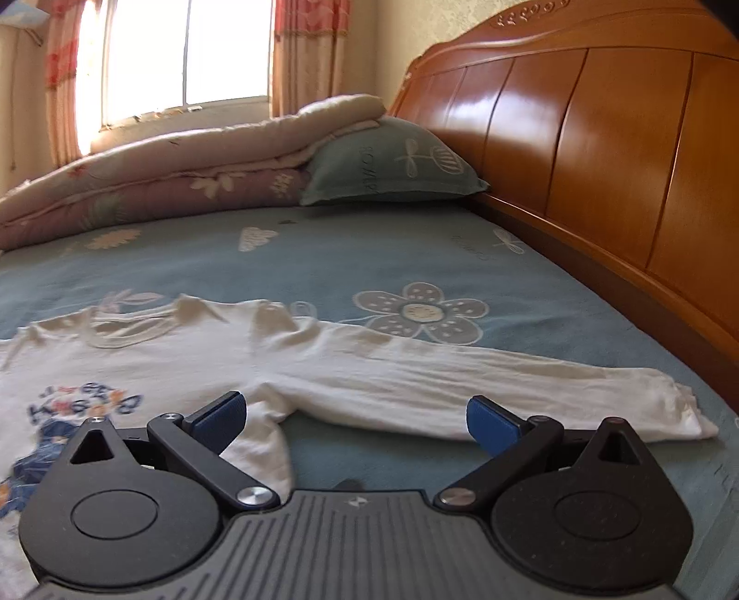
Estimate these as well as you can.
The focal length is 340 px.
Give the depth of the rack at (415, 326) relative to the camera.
No rack in view, so I can't say.

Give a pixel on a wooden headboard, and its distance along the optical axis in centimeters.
(601, 139), 41.5 cm

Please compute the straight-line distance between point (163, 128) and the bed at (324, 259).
Approx. 229.4 cm.

